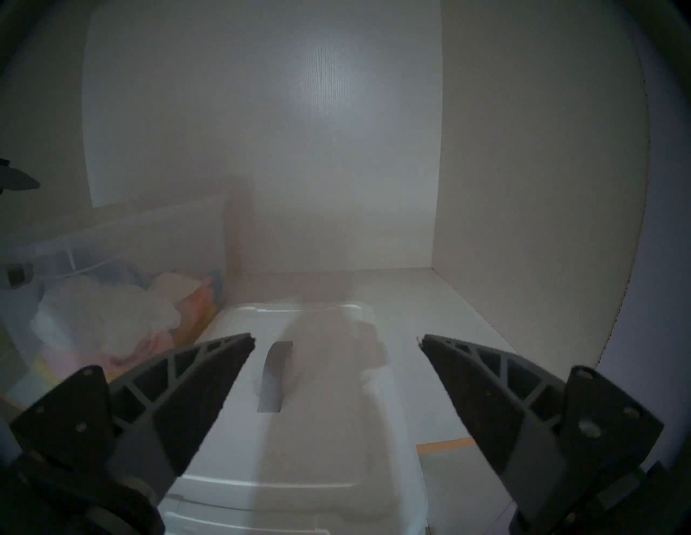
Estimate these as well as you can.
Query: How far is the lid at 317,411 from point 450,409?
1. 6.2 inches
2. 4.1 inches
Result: 1. 6.2 inches
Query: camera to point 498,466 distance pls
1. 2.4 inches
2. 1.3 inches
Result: 1. 2.4 inches
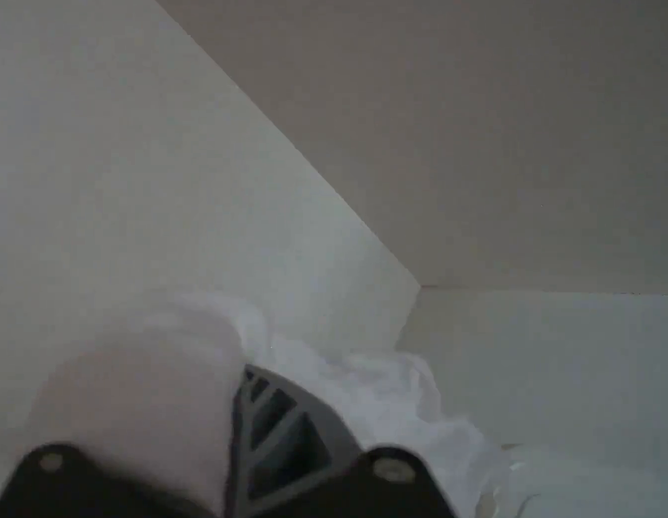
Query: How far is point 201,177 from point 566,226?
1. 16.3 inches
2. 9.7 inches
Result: 1. 16.3 inches
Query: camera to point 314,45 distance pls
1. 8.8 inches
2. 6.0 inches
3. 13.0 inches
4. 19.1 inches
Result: 4. 19.1 inches
